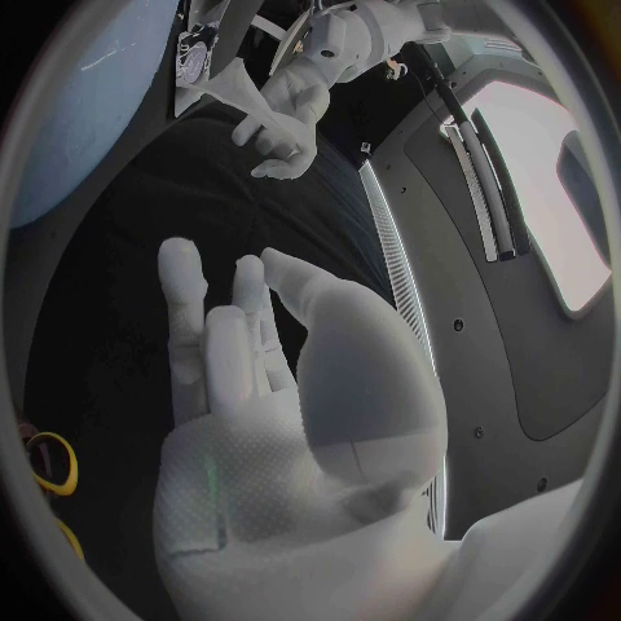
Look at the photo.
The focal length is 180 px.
So how far away from us is the spot at (362, 241) in this picture, in cm? -> 149.4 centimetres
What's the camera's distance to the spot at (415, 302), in cm? -> 133.6 centimetres
Range to the spot at (254, 223), in cm? -> 74.6 centimetres
Does the spot at (325, 264) lie farther from the camera than the spot at (370, 239)? -> no
